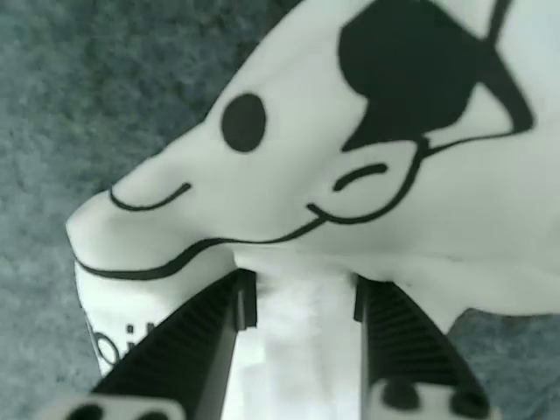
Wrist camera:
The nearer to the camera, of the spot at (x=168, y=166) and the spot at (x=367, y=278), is the spot at (x=168, y=166).
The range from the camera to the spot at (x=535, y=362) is 15.4 centimetres.
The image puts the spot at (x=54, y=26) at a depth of 9.0 centimetres.
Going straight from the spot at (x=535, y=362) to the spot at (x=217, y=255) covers 13.3 centimetres.
